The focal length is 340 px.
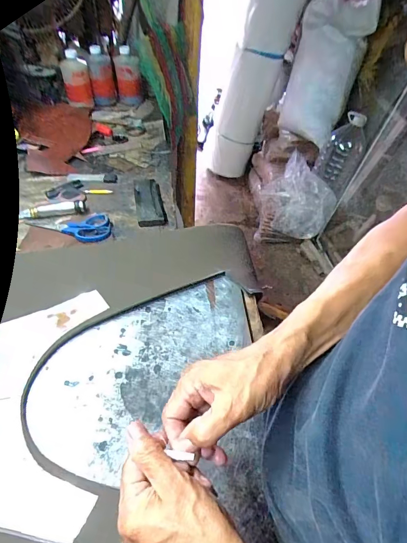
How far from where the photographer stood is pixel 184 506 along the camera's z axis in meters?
0.244

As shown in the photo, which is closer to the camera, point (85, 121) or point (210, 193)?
point (85, 121)

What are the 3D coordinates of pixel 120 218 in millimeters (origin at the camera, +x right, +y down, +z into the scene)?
(-170, -109, 702)

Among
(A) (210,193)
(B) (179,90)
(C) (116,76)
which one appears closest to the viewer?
(C) (116,76)

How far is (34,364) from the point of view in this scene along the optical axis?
461 millimetres

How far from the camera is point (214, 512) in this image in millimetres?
245

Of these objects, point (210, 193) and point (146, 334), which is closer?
point (146, 334)

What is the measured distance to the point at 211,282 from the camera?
54.9 centimetres

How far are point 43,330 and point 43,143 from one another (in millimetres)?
560

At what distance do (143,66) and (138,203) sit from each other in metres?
0.542

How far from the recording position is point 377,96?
5.518 feet

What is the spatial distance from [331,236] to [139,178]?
1.325m

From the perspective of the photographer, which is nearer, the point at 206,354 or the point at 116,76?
the point at 206,354

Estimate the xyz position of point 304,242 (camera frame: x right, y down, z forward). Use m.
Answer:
(0.542, -0.157, 1.834)

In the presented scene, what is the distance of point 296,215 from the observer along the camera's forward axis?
164.2 centimetres

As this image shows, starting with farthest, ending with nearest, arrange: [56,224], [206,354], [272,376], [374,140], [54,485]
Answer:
[374,140], [56,224], [206,354], [54,485], [272,376]

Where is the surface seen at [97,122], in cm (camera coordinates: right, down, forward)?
(-29.6, -41.7, 96.2)

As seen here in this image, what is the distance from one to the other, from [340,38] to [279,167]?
64.3 cm

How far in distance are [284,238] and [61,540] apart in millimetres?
1682

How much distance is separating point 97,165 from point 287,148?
1361 mm

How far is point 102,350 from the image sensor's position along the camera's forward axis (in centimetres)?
48.3

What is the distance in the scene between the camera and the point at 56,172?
0.814 metres

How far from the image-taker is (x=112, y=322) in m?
0.511
